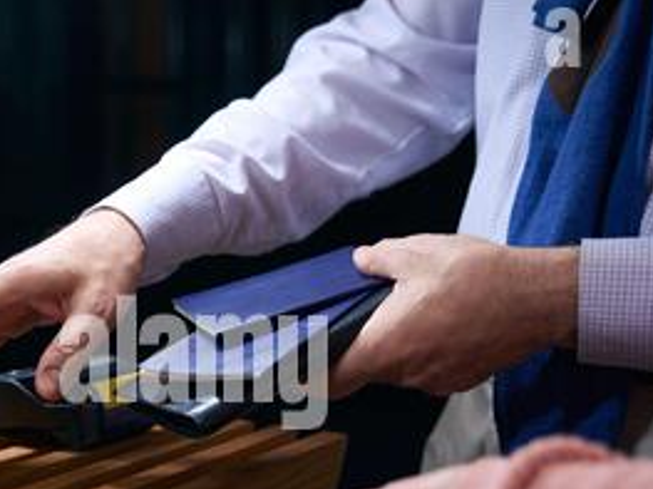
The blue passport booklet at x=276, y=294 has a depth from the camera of 0.924 metres.
